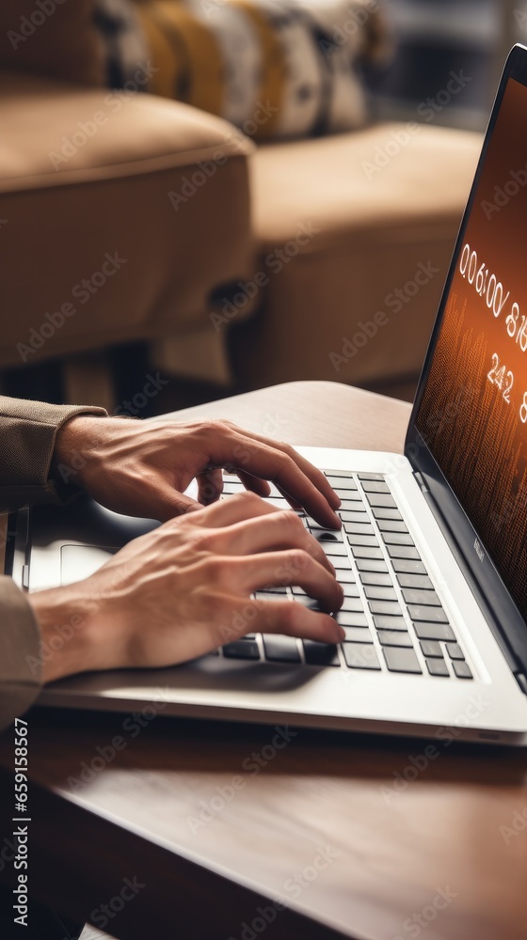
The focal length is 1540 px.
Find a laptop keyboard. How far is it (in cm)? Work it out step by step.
Location: (372, 592)
Edges: (327, 472), (407, 673)
Apparent size = √((407 - 327)² + (673 - 472)²) = 216 px
Physical size ≈ 17.0 cm
Depth = focal length × physical size / apparent size = 1540 × 17.0 / 216 = 121.2 cm
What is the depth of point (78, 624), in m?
1.074
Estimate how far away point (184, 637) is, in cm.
107.5
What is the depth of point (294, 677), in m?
1.088
